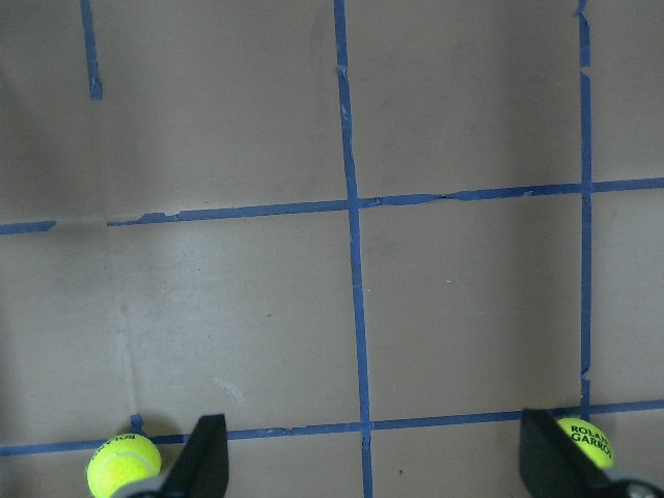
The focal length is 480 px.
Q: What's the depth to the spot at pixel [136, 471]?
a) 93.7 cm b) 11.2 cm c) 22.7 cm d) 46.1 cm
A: d)
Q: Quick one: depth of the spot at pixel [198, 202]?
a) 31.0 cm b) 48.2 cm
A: b)
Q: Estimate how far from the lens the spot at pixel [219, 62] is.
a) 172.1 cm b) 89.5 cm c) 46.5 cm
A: c)
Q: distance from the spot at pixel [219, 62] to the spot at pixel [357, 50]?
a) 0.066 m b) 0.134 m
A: b)
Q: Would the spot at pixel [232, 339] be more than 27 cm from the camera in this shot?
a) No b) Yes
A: b)
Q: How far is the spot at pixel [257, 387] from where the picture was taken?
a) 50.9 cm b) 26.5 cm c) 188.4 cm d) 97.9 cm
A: a)
